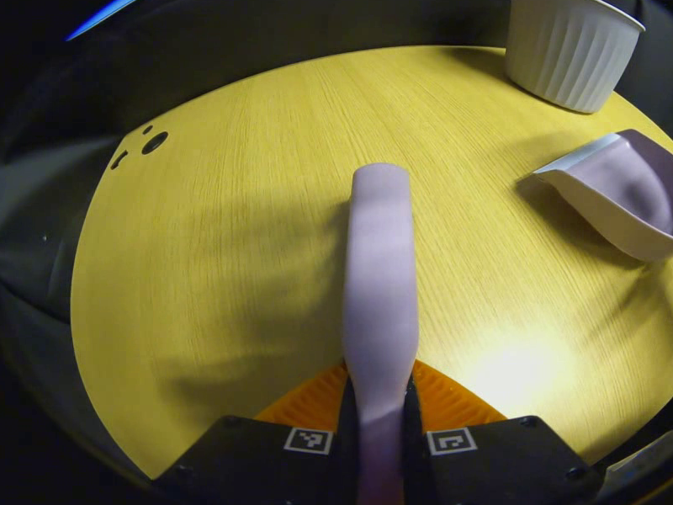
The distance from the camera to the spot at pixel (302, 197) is 22.0 centimetres.
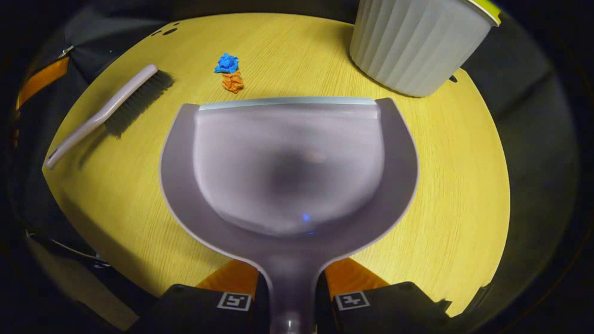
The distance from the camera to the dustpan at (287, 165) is 16.0 centimetres.
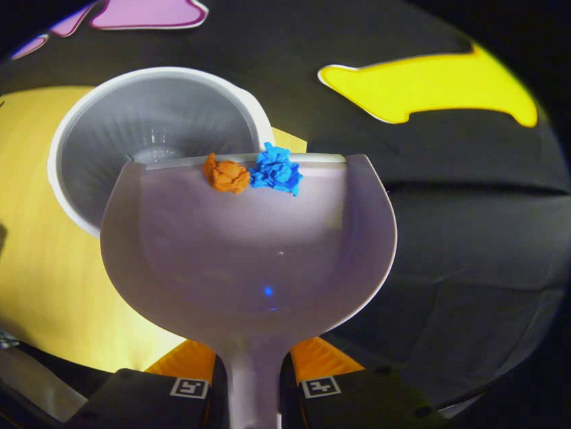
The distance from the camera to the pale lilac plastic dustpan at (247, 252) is 15.4 centimetres.
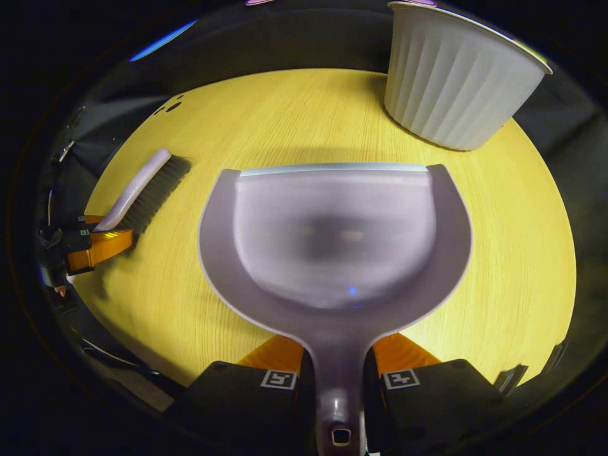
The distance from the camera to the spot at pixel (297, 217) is 16.6 centimetres.
